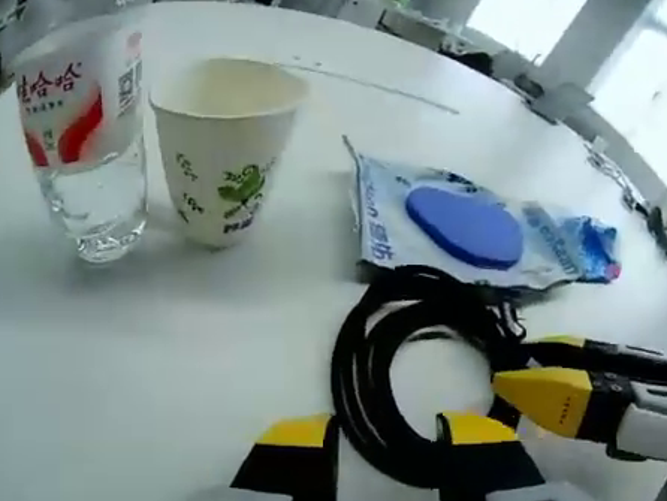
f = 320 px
Prompt: So is point (290,247) further from the camera than 440 millimeters, would you say?
Response: no

Prompt: So is point (539,422) further from the camera than 200 millimeters, would you say?
Response: no

Prompt: So is point (588,118) further from the camera than 1000 millimeters, would you say?
Response: yes

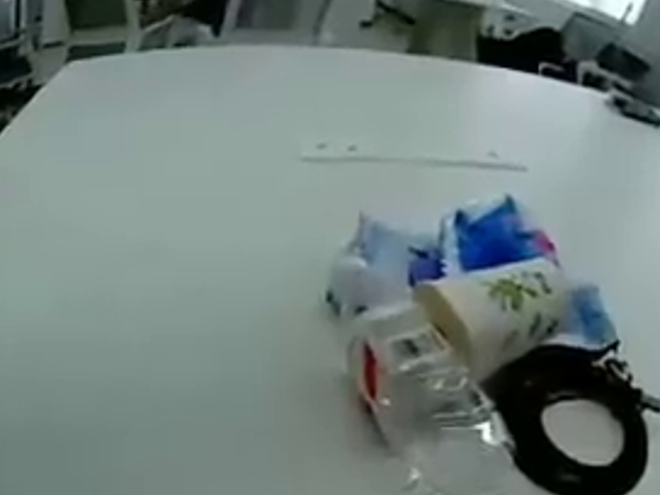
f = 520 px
Prompt: So is point (387,370) further from the camera than 400 millimeters, would you say?
Response: no

Prompt: So is point (379,139) further from the camera than 1500 millimeters, would you say?
Response: no

Prompt: So is point (163,355) further from the camera than 220 millimeters, would you say?
Response: yes

